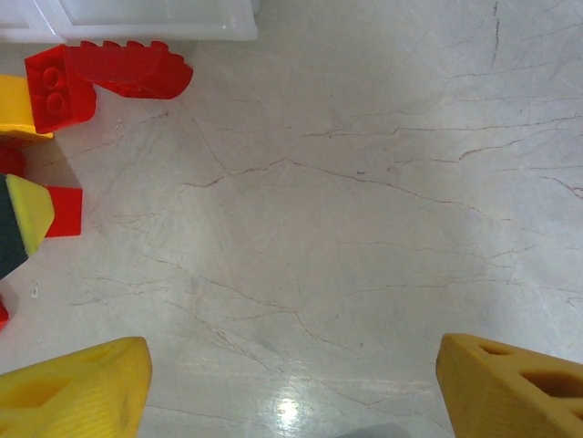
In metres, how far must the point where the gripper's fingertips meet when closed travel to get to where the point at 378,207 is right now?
0.115

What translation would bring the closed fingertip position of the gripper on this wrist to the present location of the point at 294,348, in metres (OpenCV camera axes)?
(0.003, 0.037, 0.110)

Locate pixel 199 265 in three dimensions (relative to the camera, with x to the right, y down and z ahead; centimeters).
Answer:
(-5.3, 2.7, 21.8)

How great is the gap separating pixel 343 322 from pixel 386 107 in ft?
0.384

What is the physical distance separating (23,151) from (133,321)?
0.147 meters

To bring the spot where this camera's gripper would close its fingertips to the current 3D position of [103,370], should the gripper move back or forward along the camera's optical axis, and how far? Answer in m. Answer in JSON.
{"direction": "back", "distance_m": 0.021}

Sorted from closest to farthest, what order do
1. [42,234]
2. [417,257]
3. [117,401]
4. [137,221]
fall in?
[117,401] < [42,234] < [417,257] < [137,221]

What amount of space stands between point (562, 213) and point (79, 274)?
284mm

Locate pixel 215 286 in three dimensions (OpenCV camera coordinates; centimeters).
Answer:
(-4.3, 4.0, 21.5)

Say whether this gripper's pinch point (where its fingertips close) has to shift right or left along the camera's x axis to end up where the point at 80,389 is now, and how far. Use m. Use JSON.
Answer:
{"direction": "left", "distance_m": 0.040}

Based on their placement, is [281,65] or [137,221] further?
[137,221]

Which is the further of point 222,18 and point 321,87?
point 321,87

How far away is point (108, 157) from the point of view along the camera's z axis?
0.234 m

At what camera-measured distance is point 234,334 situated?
21.3cm

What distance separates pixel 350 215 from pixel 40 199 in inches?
5.92

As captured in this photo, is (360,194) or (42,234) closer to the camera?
(42,234)

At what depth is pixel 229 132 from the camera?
0.692 ft

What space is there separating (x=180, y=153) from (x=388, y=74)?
128 mm

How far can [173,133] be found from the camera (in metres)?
0.221

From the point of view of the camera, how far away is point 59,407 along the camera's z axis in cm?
6.0

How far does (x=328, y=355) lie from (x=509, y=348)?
130 millimetres

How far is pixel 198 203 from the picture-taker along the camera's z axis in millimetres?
217

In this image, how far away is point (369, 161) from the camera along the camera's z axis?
19.0 cm

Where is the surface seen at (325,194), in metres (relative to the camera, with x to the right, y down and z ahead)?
(0.021, -0.014, 0.197)

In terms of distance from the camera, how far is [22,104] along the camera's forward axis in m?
0.219

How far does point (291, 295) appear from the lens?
0.665 ft

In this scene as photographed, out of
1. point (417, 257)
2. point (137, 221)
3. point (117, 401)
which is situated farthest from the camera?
point (137, 221)
